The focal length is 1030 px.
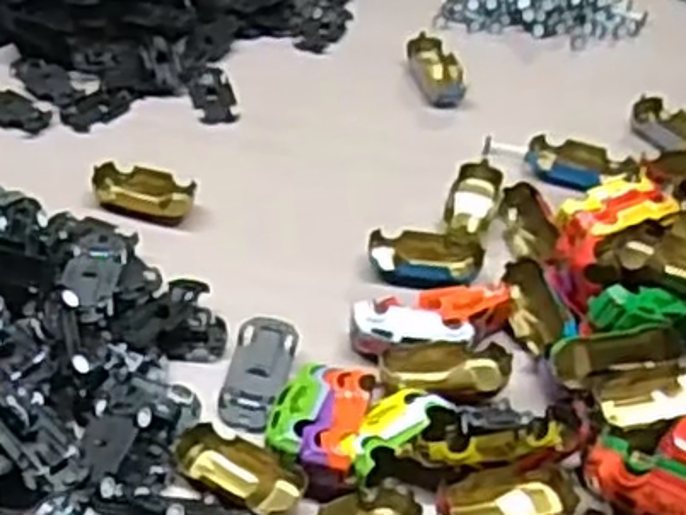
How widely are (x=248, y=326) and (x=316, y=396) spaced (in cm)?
6.5

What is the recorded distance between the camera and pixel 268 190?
26.03 inches

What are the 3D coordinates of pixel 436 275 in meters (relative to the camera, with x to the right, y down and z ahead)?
(0.051, 0.011, 0.610)

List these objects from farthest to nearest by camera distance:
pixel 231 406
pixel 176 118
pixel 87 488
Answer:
pixel 176 118
pixel 231 406
pixel 87 488

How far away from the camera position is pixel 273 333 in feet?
1.781

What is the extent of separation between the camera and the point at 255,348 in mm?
534

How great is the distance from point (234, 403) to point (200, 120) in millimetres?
254

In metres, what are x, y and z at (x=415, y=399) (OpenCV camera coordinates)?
(0.034, 0.069, 0.507)

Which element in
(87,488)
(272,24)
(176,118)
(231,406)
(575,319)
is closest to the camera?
(87,488)

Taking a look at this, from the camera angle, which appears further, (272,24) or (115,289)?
(272,24)

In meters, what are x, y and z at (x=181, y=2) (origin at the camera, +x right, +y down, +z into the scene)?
(-0.118, -0.184, 0.761)

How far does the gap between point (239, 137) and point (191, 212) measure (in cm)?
8.6

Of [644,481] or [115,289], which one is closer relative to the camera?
[644,481]

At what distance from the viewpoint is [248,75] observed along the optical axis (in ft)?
2.461

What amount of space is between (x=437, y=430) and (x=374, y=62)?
354 mm

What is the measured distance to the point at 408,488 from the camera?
485 millimetres

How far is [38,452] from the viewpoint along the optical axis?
0.443 metres

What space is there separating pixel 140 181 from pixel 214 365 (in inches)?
6.00

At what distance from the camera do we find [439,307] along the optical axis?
56.0 centimetres

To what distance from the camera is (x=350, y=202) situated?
66.0 centimetres

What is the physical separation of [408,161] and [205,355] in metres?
0.218

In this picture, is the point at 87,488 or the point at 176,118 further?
the point at 176,118

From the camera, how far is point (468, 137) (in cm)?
72.0
